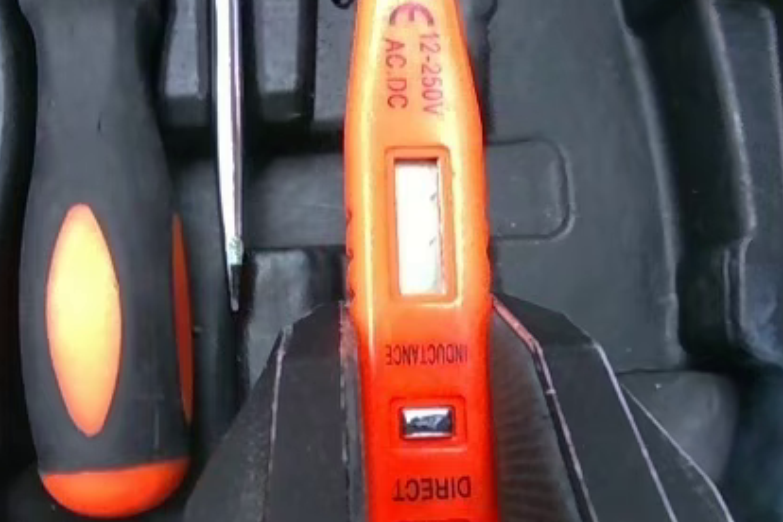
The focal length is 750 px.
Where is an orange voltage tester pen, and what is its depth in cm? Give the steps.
Pixel: (413, 178)
Edges: (348, 229), (487, 223)
Size in pixels = sqrt((487 - 348)^2 + (229 - 223)^2) = 139 px
True size ≈ 1.8 cm
Depth = focal length * true size / size in pixels = 750 * 1.8 / 139 = 9.7 cm
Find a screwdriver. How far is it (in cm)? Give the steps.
Pixel: (103, 331)
Edges: (31, 180), (169, 176)
Size in pixels = sqrt((169 - 31)^2 + (180 - 176)^2) = 138 px
True size ≈ 2.0 cm
Depth = focal length * true size / size in pixels = 750 * 2.0 / 138 = 10.9 cm
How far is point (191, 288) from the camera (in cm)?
11.9
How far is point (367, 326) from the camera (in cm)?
9.1
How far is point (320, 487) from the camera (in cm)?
6.2
